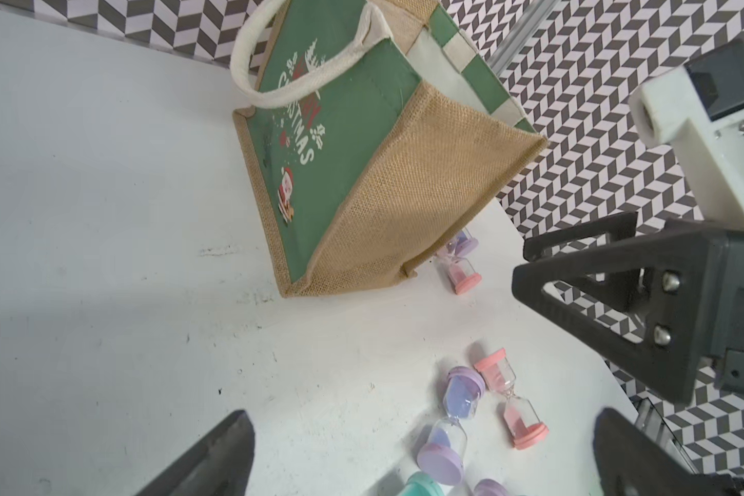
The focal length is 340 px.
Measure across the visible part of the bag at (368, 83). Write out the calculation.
Actual span ≈ 31.5 cm
Opposite edges: (255, 193), (444, 11)
Span in the image = √((444 - 255)² + (193 - 11)²) = 262 px
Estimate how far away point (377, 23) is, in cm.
23.5
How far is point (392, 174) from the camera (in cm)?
26.5
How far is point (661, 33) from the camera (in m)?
0.605
